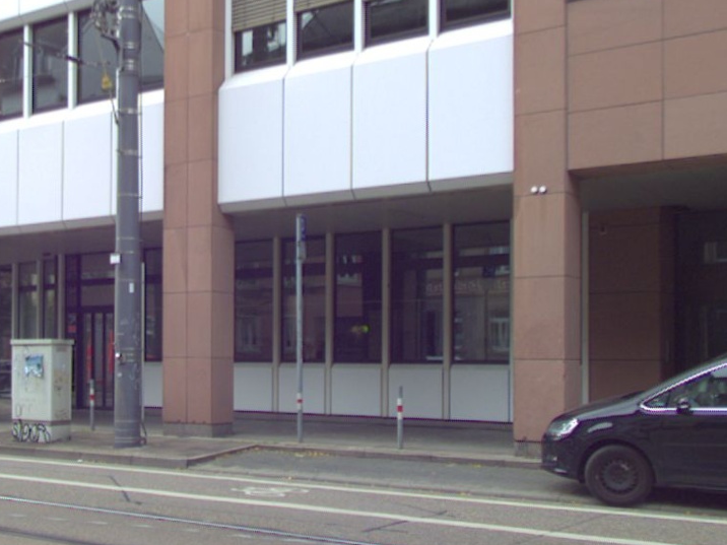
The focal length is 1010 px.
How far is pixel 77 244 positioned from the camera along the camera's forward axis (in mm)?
20742

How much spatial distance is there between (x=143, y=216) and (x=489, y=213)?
231 inches

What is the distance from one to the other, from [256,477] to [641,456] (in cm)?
473

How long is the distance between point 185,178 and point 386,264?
15.1ft

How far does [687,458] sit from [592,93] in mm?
5248

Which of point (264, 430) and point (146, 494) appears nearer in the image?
point (146, 494)

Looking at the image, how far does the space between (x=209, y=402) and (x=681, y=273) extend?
8.19m

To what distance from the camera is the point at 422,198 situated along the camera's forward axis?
16010mm

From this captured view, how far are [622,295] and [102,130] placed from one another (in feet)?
30.6

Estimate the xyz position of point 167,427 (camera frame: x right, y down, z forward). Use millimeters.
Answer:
(-3813, 2937, 19438)

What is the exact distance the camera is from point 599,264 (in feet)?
59.6

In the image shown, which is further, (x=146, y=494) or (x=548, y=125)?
(x=548, y=125)

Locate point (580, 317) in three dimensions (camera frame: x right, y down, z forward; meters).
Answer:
(2.82, 0.60, 14.69)

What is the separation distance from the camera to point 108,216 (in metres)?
17.9

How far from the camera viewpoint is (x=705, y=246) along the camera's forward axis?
21.8m

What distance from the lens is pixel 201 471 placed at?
1383 cm

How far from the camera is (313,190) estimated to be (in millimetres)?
16150

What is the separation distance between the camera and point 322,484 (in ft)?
42.7

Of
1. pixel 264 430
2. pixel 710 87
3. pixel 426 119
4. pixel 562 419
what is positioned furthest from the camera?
pixel 264 430

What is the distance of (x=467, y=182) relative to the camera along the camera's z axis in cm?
1513

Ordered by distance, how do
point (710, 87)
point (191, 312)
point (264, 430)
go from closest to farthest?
point (710, 87)
point (191, 312)
point (264, 430)

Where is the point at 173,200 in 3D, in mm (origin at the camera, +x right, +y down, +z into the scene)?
(-3247, -1220, 17162)
